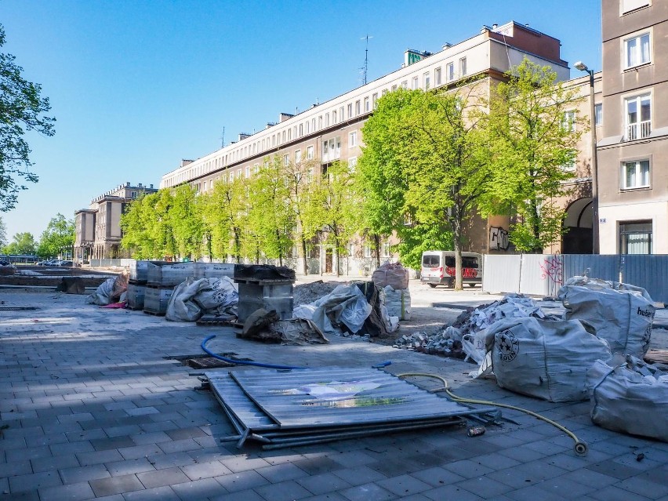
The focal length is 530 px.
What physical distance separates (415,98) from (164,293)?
2832cm

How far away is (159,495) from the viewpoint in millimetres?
3332

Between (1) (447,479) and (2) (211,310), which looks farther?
(2) (211,310)

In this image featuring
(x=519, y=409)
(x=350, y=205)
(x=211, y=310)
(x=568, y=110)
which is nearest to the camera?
(x=519, y=409)

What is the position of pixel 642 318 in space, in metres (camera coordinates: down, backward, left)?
(0.99, -7.71, -4.49)

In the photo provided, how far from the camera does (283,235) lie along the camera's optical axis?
53.6 meters

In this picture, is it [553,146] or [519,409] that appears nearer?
[519,409]

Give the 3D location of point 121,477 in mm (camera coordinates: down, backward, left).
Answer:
(1547, -3619, 1448)

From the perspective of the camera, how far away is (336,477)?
3.70 m

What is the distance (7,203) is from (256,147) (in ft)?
170

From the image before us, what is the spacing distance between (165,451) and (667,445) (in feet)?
13.6

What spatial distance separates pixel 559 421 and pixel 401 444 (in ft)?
6.00

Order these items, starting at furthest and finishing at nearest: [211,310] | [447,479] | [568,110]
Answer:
[568,110] → [211,310] → [447,479]

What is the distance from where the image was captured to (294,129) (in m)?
65.4

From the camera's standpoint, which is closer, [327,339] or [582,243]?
[327,339]

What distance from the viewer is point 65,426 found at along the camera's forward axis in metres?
4.71

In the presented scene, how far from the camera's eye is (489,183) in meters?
29.6

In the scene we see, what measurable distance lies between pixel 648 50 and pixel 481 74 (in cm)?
1407

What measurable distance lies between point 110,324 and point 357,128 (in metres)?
43.8

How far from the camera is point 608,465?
4008 mm

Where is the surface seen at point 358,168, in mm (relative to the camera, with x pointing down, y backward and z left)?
(-6801, -43781, -2040)

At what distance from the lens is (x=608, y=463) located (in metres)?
4.04

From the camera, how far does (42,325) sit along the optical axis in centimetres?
1251
